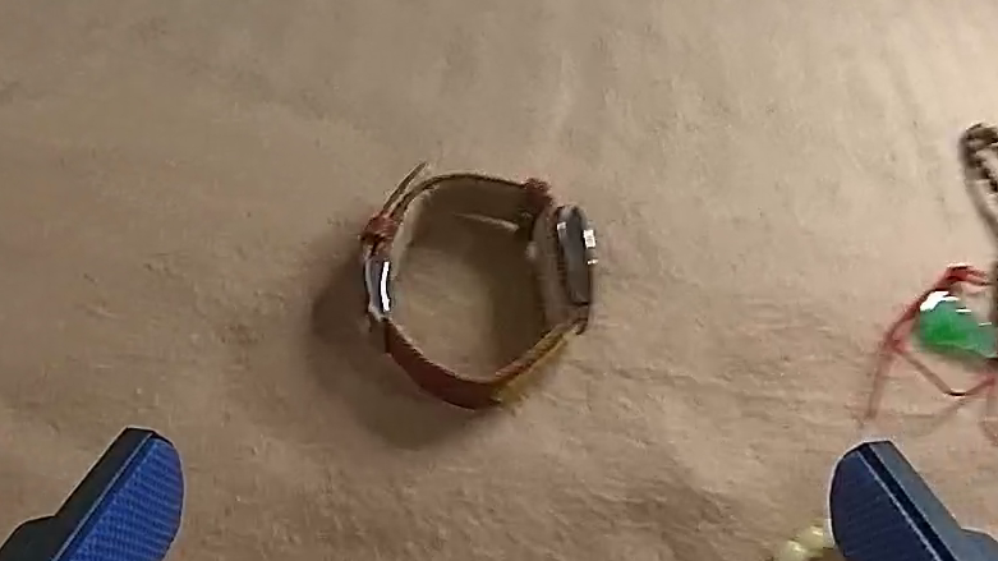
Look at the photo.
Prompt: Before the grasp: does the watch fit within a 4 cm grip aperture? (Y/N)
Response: N

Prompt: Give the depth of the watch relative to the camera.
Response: 20.5 cm

